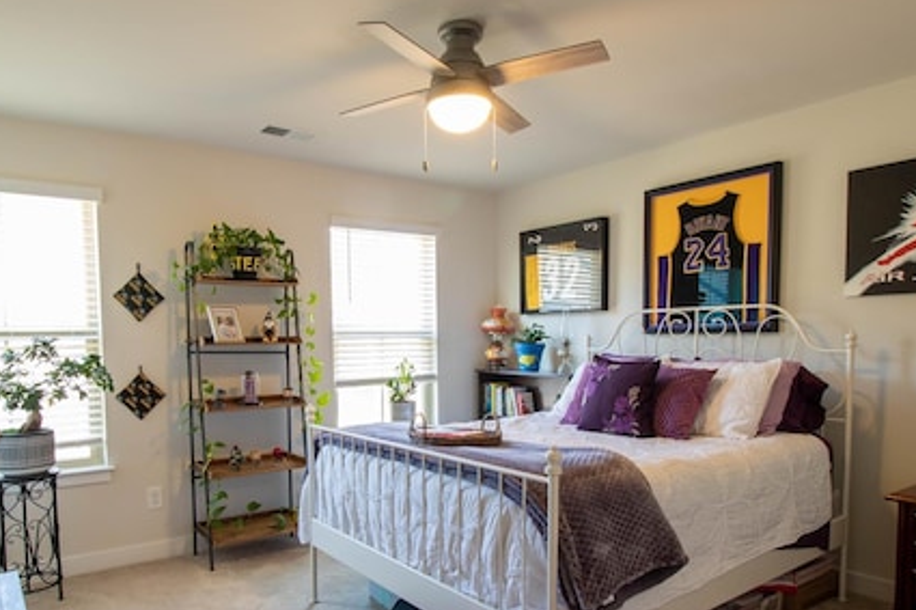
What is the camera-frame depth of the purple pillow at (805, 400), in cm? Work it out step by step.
Edges: (805, 366), (785, 432)
Real size across the view ≈ 33.5 cm
Size in the image = √((805 - 785)² + (432 - 366)²) = 69 px
Focal length ≈ 640 px
Distance from the camera = focal length × real size / size in the image = 640 × 33.5 / 69 = 310.7 cm
